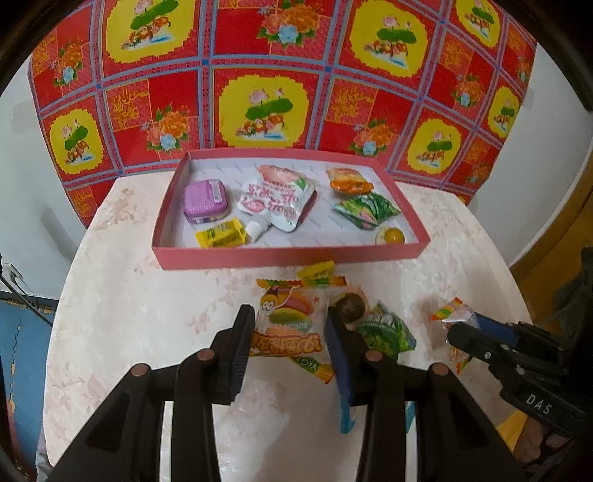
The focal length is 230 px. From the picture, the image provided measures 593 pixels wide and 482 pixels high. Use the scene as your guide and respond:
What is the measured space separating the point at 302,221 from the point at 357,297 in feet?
0.35

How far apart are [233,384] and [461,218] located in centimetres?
42.0

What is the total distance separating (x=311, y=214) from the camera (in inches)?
10.12

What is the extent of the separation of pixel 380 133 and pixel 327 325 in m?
0.31

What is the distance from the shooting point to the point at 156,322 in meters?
0.16

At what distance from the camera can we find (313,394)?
0.14m

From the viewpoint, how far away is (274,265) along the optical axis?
0.672 feet

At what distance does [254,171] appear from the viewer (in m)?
0.30

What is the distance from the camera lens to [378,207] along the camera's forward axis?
0.24 meters

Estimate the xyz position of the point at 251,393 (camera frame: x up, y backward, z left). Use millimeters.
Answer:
(-99, -137, 26)

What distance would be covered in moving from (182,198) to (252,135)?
0.12 metres

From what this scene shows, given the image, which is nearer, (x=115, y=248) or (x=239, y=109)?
(x=115, y=248)

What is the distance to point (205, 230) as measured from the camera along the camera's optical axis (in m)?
0.20

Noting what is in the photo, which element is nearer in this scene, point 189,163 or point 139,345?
point 139,345

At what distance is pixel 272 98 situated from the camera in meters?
0.23

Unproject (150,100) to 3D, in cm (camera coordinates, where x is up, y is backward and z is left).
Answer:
(19.1, -19.7, 17.1)

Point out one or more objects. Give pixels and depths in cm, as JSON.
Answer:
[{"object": "pink tray", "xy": [289, 256], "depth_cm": 19.4}, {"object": "yellow wrapped candy", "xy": [317, 269], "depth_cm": 19.8}, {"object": "pale marble-patterned table", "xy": [129, 315], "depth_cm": 15.4}, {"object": "white pouch", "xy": [274, 196], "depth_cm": 22.6}, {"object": "burger-gummy packet", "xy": [287, 315], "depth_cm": 10.7}, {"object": "wrapper", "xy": [352, 307], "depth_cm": 17.7}]

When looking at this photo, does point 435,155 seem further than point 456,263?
Yes
